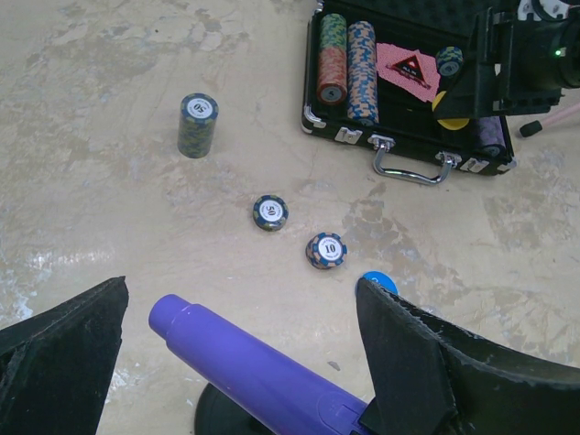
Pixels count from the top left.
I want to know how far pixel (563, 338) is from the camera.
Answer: ~49.8 cm
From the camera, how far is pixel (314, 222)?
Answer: ~46.5 cm
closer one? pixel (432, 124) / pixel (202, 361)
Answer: pixel (202, 361)
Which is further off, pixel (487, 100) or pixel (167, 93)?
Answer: pixel (167, 93)
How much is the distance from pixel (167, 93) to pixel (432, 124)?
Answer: ~37.0 cm
